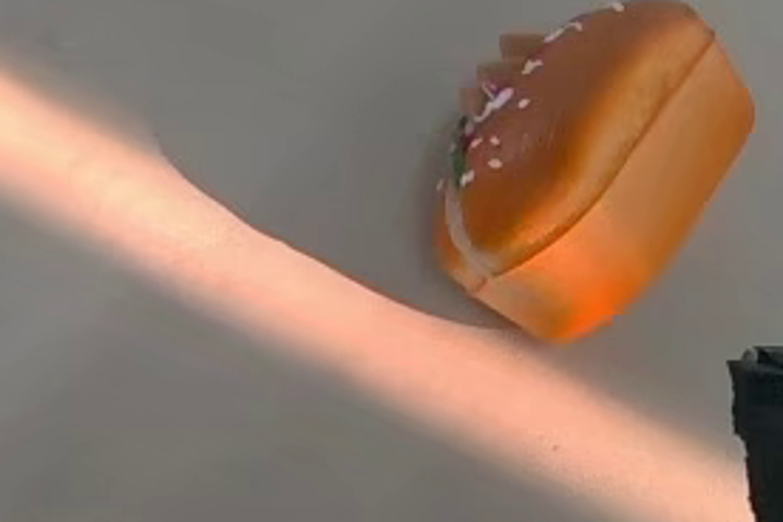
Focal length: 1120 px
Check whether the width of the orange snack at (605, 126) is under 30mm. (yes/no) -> No
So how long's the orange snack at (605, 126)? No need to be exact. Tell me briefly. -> Maybe 72mm.
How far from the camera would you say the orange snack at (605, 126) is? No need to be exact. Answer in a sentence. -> It's about 206mm away.
